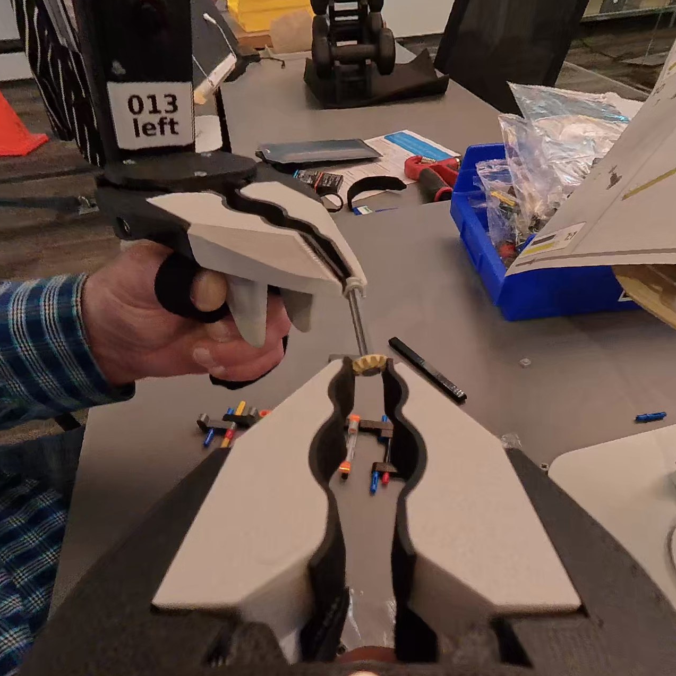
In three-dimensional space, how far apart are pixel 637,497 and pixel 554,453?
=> Estimated: 6.3 centimetres.
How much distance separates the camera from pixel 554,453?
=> It's about 32.1 centimetres away.
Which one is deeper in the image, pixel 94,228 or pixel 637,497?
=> It would be pixel 94,228.
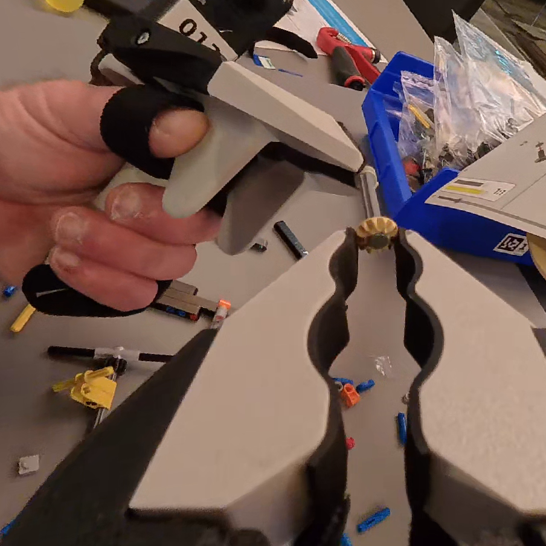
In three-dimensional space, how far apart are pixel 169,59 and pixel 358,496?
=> Estimated: 26.5 centimetres.
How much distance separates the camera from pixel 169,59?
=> It's about 19.6 centimetres away.
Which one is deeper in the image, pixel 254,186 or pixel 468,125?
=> It would be pixel 468,125.
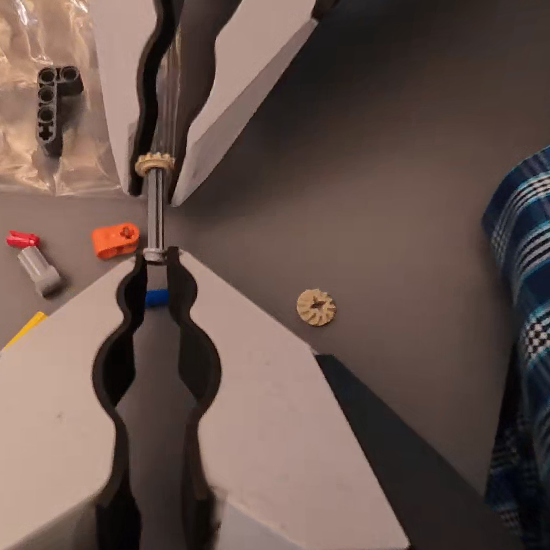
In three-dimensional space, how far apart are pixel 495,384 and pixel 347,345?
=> Estimated: 5.0 centimetres.
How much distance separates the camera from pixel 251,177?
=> It's about 19.4 centimetres away.
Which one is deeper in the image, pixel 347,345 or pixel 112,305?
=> It would be pixel 347,345.
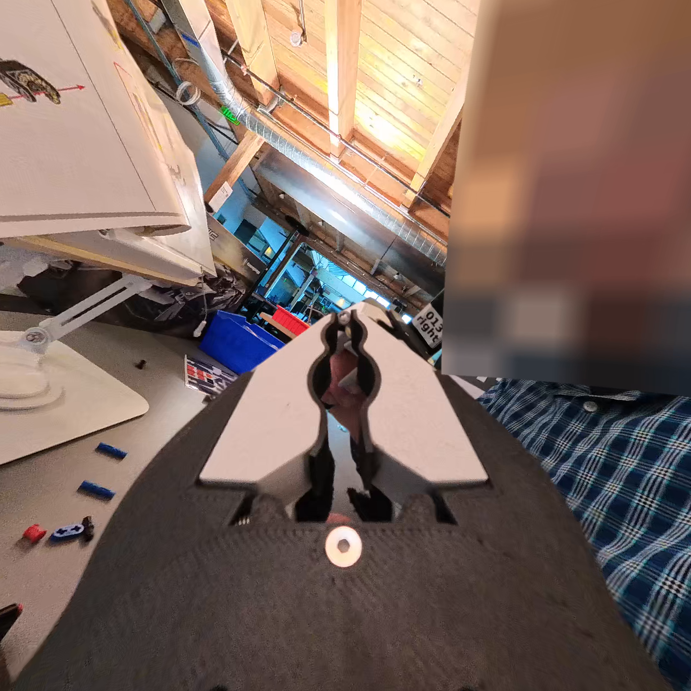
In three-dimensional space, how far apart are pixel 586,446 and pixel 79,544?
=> Estimated: 37.8 centimetres.
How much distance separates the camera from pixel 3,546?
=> It's about 16.3 centimetres away.
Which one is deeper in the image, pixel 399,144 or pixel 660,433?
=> It would be pixel 399,144.
